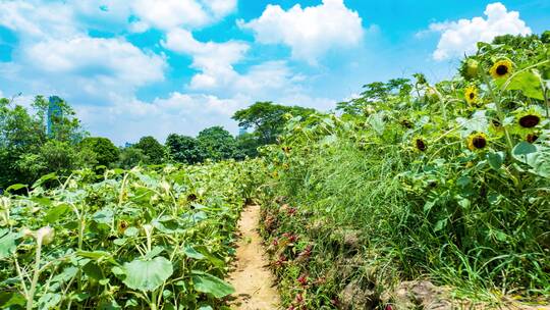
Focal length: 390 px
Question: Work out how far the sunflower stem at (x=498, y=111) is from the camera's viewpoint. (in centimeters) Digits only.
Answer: 259.6

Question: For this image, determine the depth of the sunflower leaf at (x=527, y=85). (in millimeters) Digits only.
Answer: 2508

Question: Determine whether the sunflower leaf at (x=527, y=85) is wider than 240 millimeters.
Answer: no

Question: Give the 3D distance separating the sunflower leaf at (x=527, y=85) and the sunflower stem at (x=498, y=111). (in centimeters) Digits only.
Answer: 22.7

